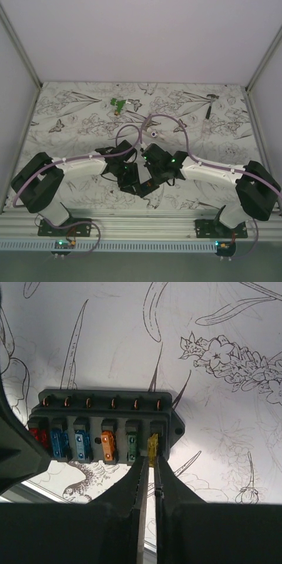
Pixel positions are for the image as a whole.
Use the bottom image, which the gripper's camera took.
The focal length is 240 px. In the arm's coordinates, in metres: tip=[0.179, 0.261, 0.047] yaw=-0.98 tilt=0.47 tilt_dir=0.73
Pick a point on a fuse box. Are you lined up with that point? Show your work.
Fuse box: pixel (102, 421)
Where the gripper would land: (146, 451)
Gap right in the picture ~ -0.028 m
Gap up in the picture ~ 0.021 m
Picture right, in the arm's axes = (cos(yaw), sin(yaw)) = (cos(-0.98), sin(-0.98)) = (0.557, -0.830)
Picture up, in the arm's axes = (-sin(yaw), cos(yaw)) = (0.830, 0.557)
Move = gap right * picture right + gap up * picture up = -0.028 * (0.557, -0.830) + 0.021 * (0.830, 0.557) = (0.002, 0.035) m
Target = tip + move = (0.179, 0.261) + (0.002, 0.035) = (0.181, 0.296) m
Length of the move = sqrt(0.002**2 + 0.035**2) = 0.035 m
Lined up (within 0.02 m)? 0.035 >= 0.02, so no
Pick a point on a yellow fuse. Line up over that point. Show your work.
Yellow fuse: pixel (152, 449)
Where the gripper would land: (146, 451)
Gap right in the picture ~ 0.005 m
Gap up in the picture ~ 0.007 m
Picture right, in the arm's axes = (cos(yaw), sin(yaw)) = (cos(-0.98), sin(-0.98)) = (0.557, -0.830)
Picture up, in the arm's axes = (-sin(yaw), cos(yaw)) = (0.830, 0.557)
Move = gap right * picture right + gap up * picture up = 0.005 * (0.557, -0.830) + 0.007 * (0.830, 0.557) = (0.009, 0.000) m
Target = tip + move = (0.179, 0.261) + (0.009, 0.000) = (0.188, 0.261) m
Length of the move = sqrt(0.009**2 + 0.000**2) = 0.009 m
Lined up to begin with (within 0.02 m)? 0.009 < 0.02, so yes
